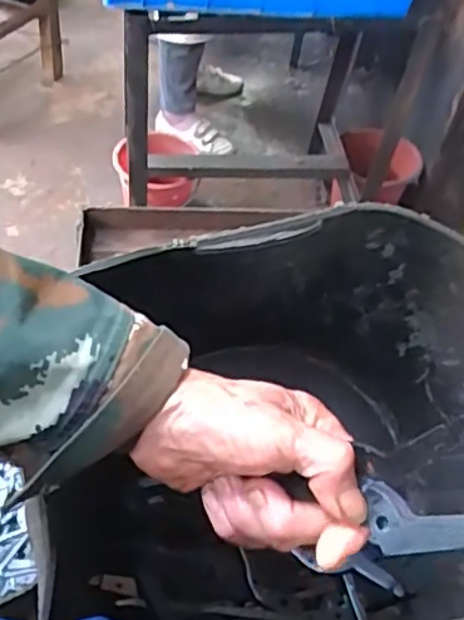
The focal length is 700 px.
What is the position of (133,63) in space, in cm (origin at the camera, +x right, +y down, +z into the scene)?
(-17.4, -43.2, 121.3)

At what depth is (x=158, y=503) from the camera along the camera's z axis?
0.60 m

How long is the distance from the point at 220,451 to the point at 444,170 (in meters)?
1.50

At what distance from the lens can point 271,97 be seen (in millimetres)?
2312

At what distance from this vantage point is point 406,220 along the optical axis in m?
0.50

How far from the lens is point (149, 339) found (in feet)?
1.14

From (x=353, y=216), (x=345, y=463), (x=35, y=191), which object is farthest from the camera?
(x=35, y=191)

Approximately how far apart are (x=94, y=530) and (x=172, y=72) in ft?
5.07

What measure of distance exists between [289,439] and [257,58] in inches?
87.89

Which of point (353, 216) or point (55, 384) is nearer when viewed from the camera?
point (55, 384)

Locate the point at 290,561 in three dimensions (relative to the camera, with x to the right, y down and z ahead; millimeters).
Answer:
(47, 207, 577)

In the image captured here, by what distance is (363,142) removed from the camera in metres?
1.84

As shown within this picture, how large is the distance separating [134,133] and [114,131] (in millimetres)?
778

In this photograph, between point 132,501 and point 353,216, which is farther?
point 132,501

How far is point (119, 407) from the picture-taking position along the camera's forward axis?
32.3 cm

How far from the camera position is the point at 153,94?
2.06 meters

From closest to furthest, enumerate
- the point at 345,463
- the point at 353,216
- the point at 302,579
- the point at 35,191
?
the point at 345,463 → the point at 353,216 → the point at 302,579 → the point at 35,191

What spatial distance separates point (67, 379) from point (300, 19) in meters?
0.99

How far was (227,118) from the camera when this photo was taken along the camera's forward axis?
6.891 ft

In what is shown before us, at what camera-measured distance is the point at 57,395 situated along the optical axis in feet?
1.07

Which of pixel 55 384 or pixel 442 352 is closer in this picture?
pixel 55 384

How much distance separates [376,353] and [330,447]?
329mm

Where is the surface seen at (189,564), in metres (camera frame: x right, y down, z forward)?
(-0.035, 0.204, 0.556)
